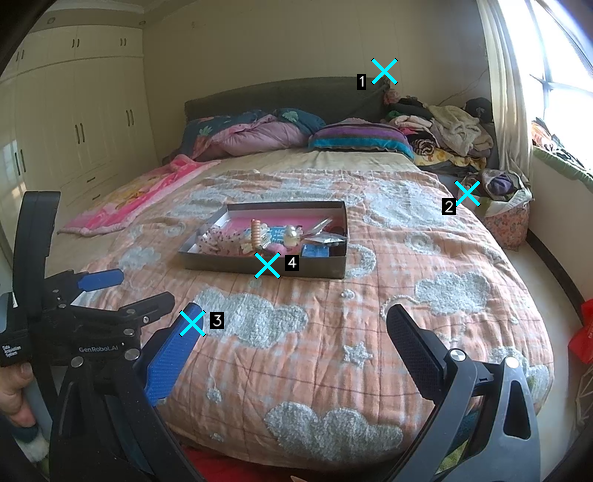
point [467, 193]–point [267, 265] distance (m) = 1.470
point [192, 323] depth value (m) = 0.101
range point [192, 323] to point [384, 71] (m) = 2.516
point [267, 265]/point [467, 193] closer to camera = point [267, 265]
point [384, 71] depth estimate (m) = 1.650
